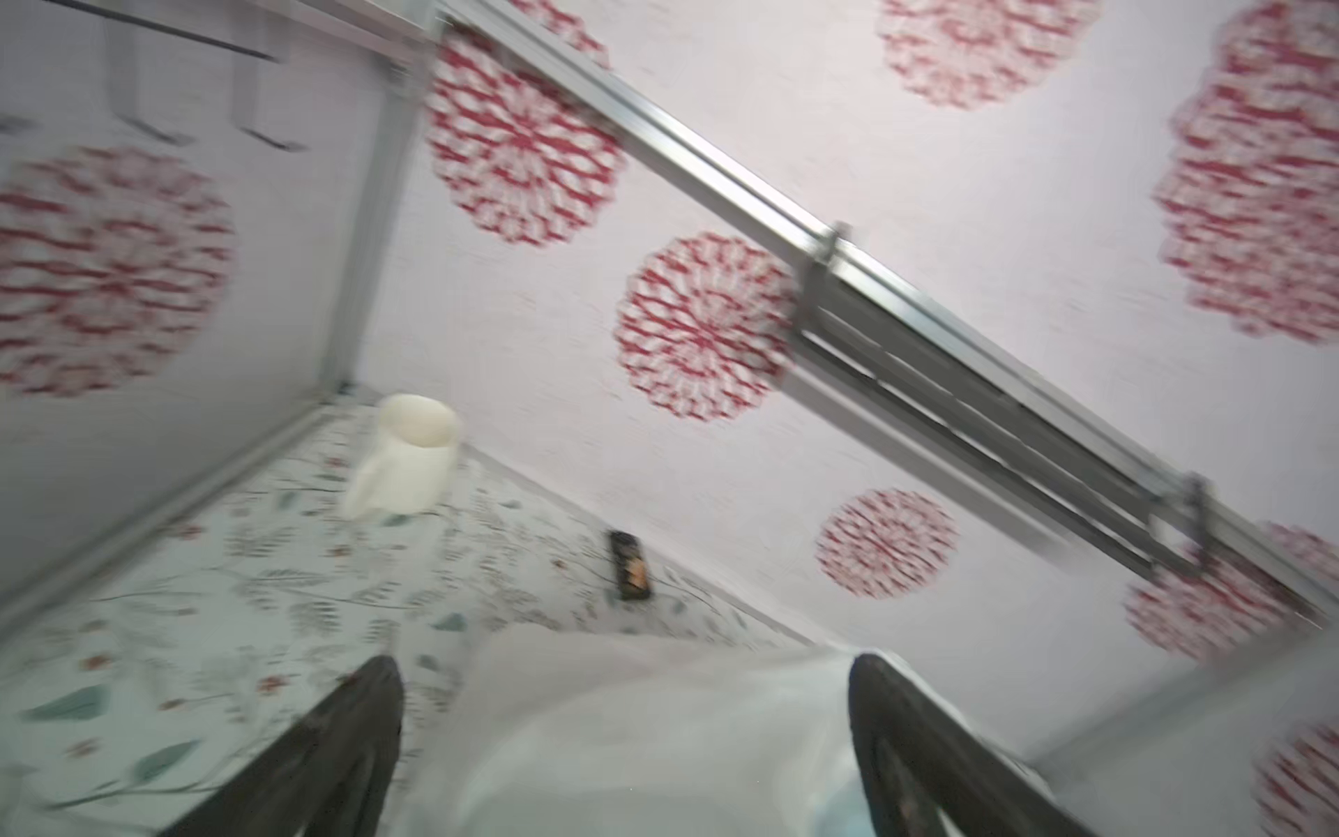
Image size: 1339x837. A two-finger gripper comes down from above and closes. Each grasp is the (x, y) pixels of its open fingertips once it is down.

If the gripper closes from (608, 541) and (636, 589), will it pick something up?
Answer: No

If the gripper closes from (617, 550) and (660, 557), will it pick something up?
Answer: No

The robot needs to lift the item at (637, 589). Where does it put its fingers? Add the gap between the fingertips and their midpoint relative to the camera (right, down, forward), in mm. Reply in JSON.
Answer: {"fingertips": [[599, 575], [664, 596]], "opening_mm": 89, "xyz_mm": [0, 191, 558]}

